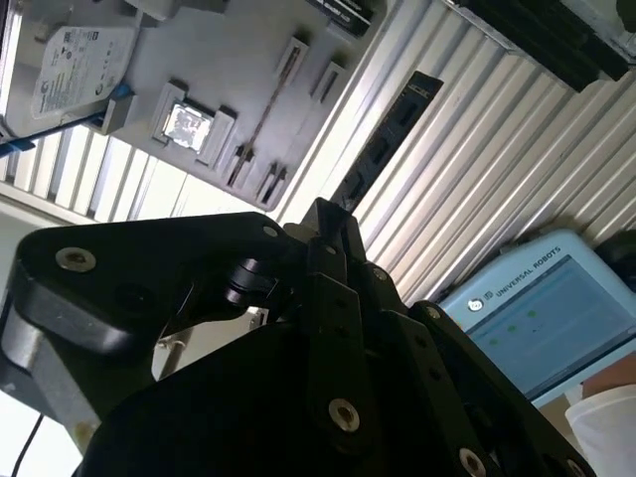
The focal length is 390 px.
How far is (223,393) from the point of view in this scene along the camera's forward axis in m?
0.066

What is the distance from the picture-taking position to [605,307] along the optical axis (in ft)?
1.441

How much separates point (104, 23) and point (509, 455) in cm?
32.0

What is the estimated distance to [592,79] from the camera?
219 mm

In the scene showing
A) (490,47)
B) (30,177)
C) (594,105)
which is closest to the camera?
(490,47)

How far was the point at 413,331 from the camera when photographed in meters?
0.092

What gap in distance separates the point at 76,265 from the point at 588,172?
45.9 centimetres

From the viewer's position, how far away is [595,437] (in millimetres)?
616

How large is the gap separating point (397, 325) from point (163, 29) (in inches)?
13.04

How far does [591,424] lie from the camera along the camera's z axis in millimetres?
625

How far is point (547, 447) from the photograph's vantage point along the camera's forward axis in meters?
0.078

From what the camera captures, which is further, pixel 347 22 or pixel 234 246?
pixel 347 22

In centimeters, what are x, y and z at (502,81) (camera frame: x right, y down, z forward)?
(16.7, -14.1, 35.3)

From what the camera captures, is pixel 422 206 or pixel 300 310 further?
pixel 422 206

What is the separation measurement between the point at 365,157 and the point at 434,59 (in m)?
0.250

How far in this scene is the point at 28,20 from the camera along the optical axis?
19.7 cm

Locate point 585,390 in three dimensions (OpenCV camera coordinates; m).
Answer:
(0.449, 0.255, 0.651)

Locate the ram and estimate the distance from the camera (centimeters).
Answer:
[387, 139], 13.8 centimeters
